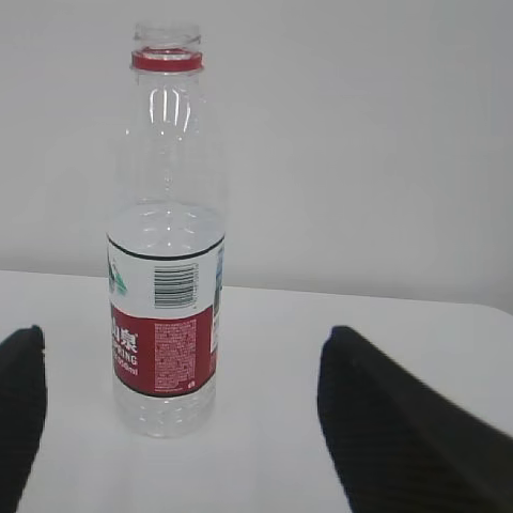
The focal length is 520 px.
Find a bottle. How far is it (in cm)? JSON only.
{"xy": [166, 227], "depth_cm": 25.2}
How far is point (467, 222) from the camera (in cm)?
44.1
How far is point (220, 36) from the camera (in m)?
0.385
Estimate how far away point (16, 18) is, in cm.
39.2
